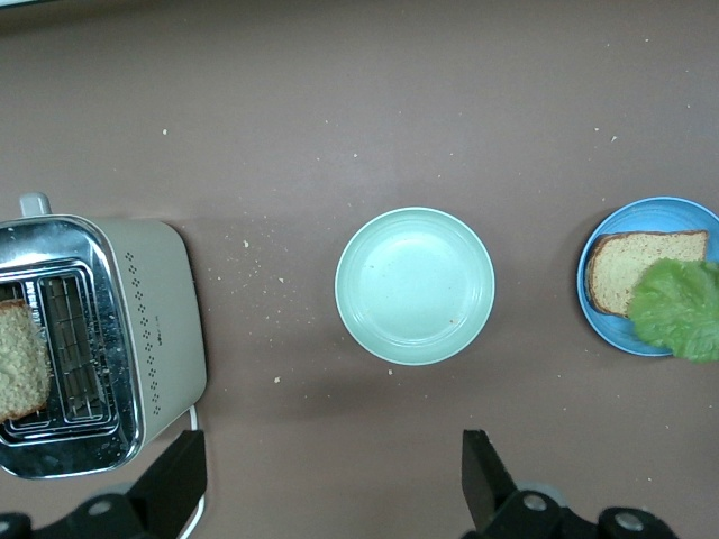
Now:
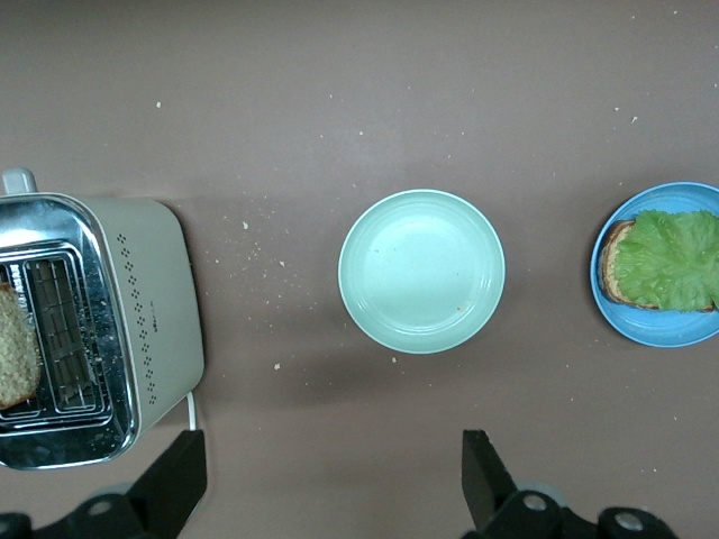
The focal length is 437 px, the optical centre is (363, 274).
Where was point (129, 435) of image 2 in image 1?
[134, 445]
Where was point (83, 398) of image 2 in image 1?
[91, 409]
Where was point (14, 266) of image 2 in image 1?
[29, 283]
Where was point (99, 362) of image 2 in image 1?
[106, 373]
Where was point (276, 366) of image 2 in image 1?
[276, 380]
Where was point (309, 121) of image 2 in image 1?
[306, 145]
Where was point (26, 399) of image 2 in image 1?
[36, 410]
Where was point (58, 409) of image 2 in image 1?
[67, 419]
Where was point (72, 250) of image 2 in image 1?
[83, 268]
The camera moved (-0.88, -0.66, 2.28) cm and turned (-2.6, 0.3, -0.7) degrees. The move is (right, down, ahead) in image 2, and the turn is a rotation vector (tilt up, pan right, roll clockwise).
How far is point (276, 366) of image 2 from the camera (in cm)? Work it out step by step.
Match in image 1: (276, 380)
Lens distortion: small
Corrected for the turn = (276, 380) rotated by (2.6, -0.3, 0.7) degrees = (273, 358)
Shift in y = 358 − 366 = -8 px, too small to triangulate
Estimated depth ≈ 56.8 cm
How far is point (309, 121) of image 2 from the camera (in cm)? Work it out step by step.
Match in image 1: (306, 145)
Lens distortion: small
Corrected for the turn = (306, 145) rotated by (2.6, -0.3, 0.7) degrees = (305, 122)
Shift in x = 305 − 309 = -4 px, too small to triangulate
Estimated depth ≈ 52.5 cm
